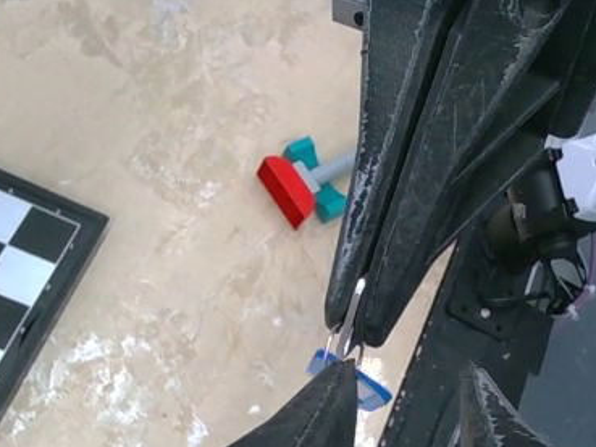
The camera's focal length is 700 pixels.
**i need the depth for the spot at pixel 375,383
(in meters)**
0.59 m.

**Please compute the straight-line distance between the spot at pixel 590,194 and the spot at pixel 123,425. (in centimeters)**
40 cm.

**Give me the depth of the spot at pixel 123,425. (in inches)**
21 in.

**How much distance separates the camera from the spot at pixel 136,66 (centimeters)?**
66 cm.

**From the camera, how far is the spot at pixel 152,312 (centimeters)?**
58 cm.

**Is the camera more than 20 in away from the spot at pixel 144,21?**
Yes.

